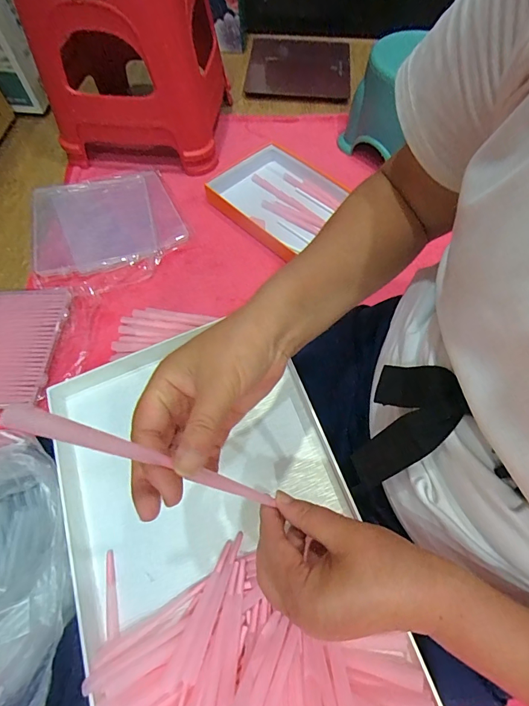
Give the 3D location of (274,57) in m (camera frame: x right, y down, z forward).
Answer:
(0.032, -0.830, 1.088)

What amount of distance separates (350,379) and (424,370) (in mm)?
125

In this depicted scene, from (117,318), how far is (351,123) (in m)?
0.613

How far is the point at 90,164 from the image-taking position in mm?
836

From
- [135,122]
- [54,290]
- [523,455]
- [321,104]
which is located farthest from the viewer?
[321,104]

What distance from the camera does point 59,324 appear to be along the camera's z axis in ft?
2.123

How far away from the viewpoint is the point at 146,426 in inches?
10.02

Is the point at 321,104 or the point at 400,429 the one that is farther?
the point at 321,104

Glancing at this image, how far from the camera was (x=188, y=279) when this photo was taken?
0.705 m

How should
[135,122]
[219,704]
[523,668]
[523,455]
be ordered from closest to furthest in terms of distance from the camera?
[523,455] < [523,668] < [219,704] < [135,122]

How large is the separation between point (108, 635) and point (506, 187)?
1.472 feet

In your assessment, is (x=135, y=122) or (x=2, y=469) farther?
(x=135, y=122)

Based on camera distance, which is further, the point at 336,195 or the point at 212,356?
the point at 336,195

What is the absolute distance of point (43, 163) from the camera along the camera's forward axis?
0.877m

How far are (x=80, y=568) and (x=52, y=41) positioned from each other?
0.790 metres

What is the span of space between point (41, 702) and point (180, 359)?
1.063 ft

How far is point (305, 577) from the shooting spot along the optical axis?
0.243 metres

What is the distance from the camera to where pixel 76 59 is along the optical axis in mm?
865

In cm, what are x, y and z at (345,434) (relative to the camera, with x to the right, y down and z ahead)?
(8.2, 8.1, 37.9)

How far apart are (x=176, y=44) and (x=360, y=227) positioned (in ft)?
2.189

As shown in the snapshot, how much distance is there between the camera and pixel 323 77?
1137mm

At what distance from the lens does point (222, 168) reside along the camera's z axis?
0.848m

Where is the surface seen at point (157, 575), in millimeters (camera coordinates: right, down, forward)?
(-97, 205, 370)
